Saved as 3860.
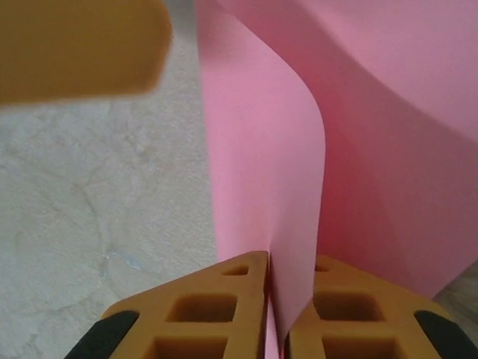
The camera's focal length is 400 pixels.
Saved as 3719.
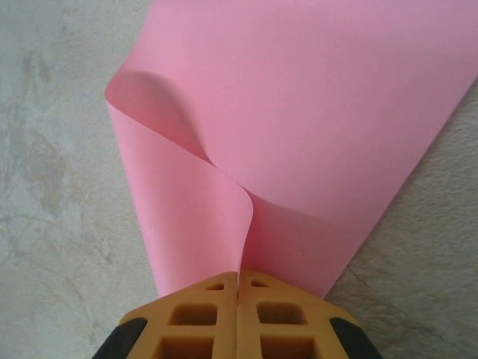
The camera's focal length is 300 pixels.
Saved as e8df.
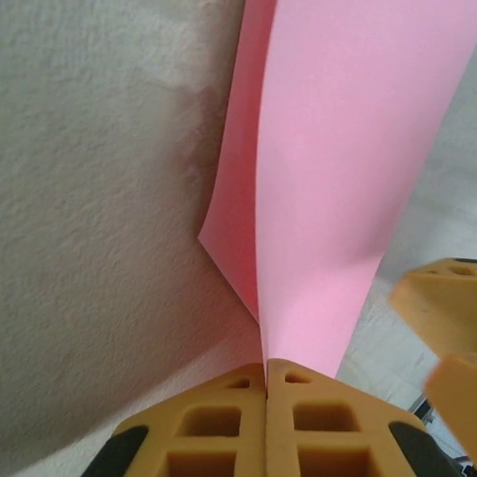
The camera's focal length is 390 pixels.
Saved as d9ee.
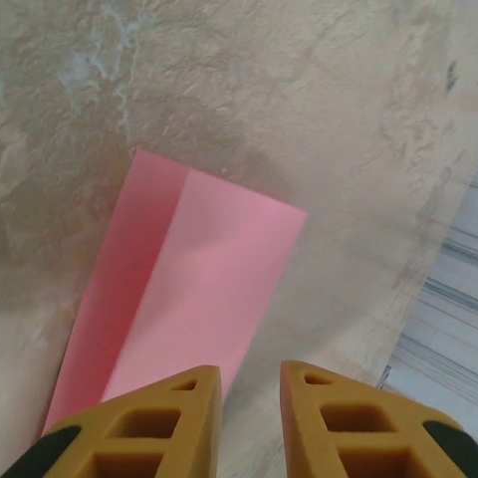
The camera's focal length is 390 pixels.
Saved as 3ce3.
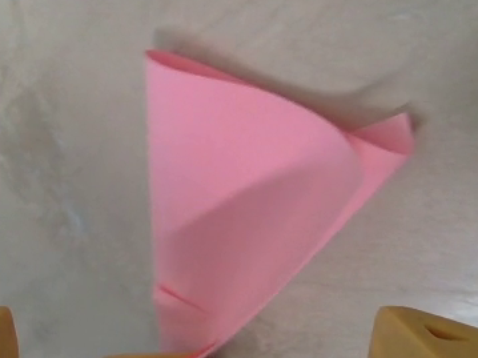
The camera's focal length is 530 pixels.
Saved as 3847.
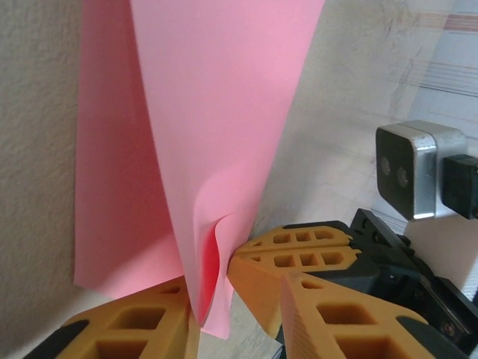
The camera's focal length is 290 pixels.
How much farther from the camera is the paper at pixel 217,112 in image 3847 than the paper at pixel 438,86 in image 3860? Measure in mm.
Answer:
24 mm
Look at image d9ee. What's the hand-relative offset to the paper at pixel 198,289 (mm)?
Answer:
15 mm left, 6 mm up, 29 mm forward
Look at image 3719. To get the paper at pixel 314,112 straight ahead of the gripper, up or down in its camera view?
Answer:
up
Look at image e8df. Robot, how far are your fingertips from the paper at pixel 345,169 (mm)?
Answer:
62 mm
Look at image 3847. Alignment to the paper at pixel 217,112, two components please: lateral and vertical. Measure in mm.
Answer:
8 mm left, 47 mm up
